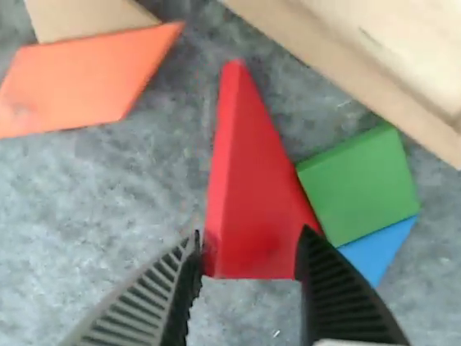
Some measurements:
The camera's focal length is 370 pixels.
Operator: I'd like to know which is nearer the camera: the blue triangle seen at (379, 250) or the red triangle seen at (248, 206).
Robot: the red triangle
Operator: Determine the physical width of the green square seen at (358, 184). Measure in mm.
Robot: 36mm
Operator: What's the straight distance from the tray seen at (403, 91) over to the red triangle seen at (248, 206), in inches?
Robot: 2.6in
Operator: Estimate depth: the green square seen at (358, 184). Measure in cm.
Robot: 13.3cm
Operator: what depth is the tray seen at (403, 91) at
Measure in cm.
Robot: 12.5cm
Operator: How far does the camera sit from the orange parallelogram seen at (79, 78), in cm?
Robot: 11.3cm
